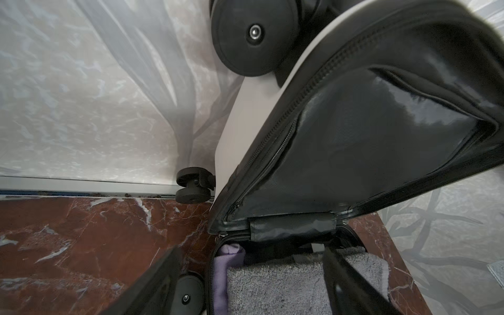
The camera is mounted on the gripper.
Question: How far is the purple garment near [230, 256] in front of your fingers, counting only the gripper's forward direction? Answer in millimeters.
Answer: roughly 114 mm

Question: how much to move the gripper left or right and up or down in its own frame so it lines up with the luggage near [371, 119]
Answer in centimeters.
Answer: 11.2 cm to the right / 4.4 cm up

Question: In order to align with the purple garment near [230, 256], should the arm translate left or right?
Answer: left

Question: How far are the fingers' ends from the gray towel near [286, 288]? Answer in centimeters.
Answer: roughly 22.2 cm

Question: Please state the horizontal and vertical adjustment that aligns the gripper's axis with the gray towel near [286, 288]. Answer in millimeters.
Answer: 54 mm to the right / 194 mm down

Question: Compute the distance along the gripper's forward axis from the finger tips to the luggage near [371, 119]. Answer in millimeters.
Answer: roughly 95 mm

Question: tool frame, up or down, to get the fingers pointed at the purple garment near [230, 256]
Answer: down

